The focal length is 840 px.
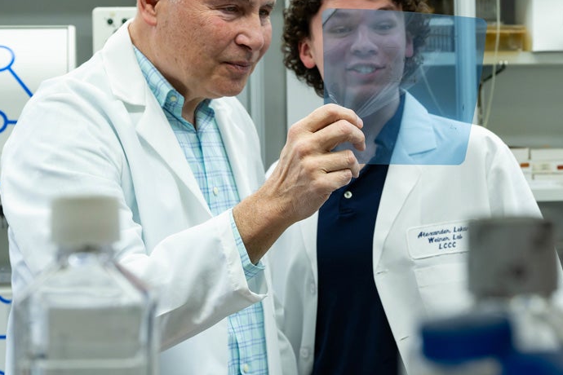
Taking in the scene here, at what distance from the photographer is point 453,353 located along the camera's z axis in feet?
1.43

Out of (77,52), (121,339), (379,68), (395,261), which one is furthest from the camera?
(77,52)

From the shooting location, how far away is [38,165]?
134cm

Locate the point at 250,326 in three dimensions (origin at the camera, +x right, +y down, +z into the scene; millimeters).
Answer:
(-55, 254, 1551)

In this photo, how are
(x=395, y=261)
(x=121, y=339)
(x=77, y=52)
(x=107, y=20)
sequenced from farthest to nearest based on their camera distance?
1. (x=77, y=52)
2. (x=107, y=20)
3. (x=395, y=261)
4. (x=121, y=339)

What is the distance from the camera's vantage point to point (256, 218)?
1205 mm

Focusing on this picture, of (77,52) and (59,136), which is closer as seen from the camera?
(59,136)

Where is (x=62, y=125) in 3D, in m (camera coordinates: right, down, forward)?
(-0.36, -0.10, 1.38)

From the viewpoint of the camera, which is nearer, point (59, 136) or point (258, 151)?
point (59, 136)

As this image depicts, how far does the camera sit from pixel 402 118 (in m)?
1.41

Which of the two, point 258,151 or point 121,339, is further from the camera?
point 258,151

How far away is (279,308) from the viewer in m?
1.73

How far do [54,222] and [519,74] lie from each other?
3149mm

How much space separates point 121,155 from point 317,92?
2.42ft

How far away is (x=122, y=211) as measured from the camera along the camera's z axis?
4.21 ft

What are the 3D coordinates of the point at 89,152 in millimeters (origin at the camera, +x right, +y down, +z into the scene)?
(-310, -58, 1375)

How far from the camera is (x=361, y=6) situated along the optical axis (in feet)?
5.93

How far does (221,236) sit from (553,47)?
210 centimetres

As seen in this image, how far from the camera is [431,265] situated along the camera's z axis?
1.63 meters

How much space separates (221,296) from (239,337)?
0.36 metres

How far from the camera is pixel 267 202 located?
122 cm

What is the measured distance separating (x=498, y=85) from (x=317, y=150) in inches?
90.0

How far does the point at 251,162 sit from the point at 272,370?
0.49 m
